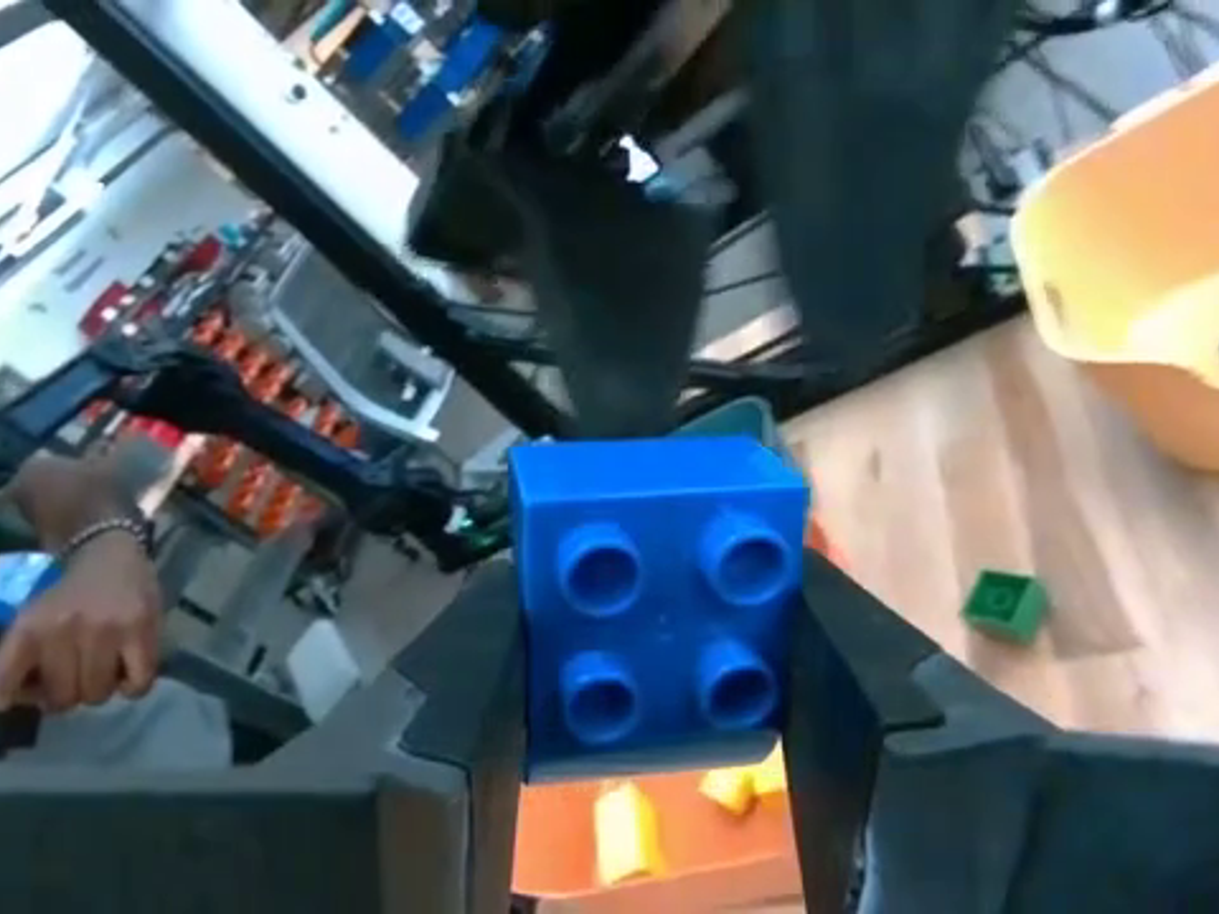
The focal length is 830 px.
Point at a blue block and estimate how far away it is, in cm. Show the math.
Location: (661, 519)
Edge pixels: (656, 439), (677, 768)
Size in pixels = √((677 − 656)² + (768 − 439)²) = 330 px
Actual size ≈ 3.8 cm
Depth = focal length × actual size / size in pixels = 830 × 3.8 / 330 = 9.6 cm
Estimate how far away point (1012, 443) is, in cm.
54.0
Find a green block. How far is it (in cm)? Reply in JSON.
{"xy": [1006, 608], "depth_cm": 44.7}
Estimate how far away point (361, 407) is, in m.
2.542
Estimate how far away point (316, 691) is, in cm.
117.4
